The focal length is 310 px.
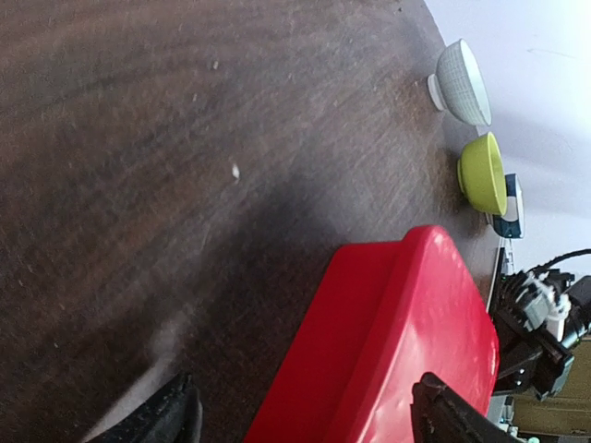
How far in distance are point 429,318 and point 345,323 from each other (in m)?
0.038

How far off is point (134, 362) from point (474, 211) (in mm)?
459

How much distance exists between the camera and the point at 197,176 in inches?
4.79

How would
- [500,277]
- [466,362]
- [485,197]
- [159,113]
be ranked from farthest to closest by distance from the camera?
1. [500,277]
2. [485,197]
3. [466,362]
4. [159,113]

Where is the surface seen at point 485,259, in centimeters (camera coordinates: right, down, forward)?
(30.4, 5.0, 45.4)

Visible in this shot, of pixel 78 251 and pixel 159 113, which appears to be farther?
pixel 159 113

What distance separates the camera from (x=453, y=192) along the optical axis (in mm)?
349

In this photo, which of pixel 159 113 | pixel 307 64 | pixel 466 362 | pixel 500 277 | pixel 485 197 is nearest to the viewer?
pixel 159 113

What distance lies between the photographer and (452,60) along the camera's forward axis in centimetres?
27.9

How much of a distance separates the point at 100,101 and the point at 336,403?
0.482ft

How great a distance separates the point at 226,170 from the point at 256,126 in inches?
1.17

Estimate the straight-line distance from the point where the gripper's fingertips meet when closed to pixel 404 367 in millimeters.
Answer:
39

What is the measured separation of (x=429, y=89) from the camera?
12.92 inches

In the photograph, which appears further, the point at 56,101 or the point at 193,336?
the point at 193,336

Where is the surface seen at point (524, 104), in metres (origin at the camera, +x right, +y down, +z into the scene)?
(0.434, -0.244, 0.465)

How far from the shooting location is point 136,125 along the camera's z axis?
0.339 feet

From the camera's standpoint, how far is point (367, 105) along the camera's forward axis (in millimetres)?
222

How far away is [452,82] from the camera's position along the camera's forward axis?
0.946 ft

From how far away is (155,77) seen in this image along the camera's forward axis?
10.9cm

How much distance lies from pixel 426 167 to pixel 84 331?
0.302 meters

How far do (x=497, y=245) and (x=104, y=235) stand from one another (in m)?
0.645

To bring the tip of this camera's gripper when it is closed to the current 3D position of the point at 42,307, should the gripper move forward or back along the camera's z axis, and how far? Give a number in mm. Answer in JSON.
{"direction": "back", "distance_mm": 18}

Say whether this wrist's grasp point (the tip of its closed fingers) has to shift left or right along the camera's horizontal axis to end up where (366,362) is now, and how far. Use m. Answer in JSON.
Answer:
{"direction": "right", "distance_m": 0.022}

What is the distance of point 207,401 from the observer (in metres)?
0.115

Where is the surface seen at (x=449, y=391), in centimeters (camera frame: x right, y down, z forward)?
(4.2, 4.7, 7.5)

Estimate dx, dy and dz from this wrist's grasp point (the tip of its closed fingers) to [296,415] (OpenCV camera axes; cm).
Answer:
(-0.4, 2.6, 2.2)

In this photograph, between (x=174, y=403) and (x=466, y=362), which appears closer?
(x=174, y=403)
